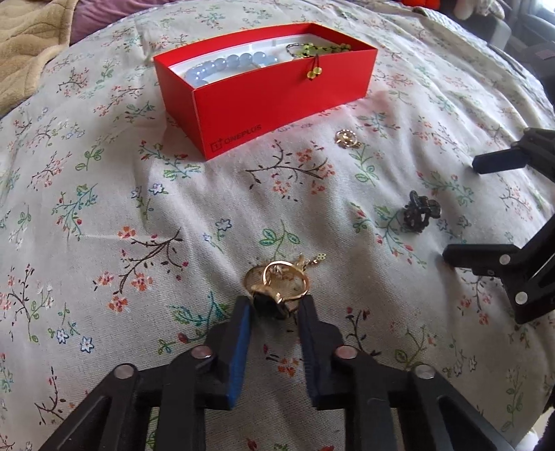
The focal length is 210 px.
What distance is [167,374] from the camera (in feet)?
0.227

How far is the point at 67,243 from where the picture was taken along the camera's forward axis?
0.124 m

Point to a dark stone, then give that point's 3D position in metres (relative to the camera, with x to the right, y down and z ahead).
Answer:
(266,304), at (-0.005, 0.033, 0.114)

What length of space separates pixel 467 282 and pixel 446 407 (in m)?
0.104

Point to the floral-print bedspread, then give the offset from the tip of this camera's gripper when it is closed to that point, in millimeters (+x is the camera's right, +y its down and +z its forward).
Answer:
(139, 215), offset (-84, -45, 7)

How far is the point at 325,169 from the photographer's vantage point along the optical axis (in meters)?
0.163

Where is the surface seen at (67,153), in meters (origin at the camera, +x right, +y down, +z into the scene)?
(-0.194, -0.073, 0.165)

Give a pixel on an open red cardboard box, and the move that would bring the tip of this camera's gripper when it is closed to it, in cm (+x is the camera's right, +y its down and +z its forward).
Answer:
(278,101), offset (0.0, -13.0, 3.5)

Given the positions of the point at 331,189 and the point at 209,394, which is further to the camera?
the point at 331,189

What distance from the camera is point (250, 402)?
0.095 m

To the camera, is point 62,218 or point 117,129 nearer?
point 62,218

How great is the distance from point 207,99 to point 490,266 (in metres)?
0.192

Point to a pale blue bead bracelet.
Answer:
[229, 66]

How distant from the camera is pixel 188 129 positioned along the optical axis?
16.7cm

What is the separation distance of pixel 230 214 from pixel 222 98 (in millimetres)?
73

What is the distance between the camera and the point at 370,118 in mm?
201

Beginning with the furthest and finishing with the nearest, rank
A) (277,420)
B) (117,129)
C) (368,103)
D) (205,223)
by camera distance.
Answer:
(368,103) > (117,129) > (205,223) > (277,420)

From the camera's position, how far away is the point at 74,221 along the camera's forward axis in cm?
13.3

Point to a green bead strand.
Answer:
[316,50]

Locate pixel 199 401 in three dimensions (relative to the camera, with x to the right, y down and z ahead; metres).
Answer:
(-0.024, 0.052, 0.063)

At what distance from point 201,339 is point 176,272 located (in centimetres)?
3.8

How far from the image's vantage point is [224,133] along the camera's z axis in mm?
161
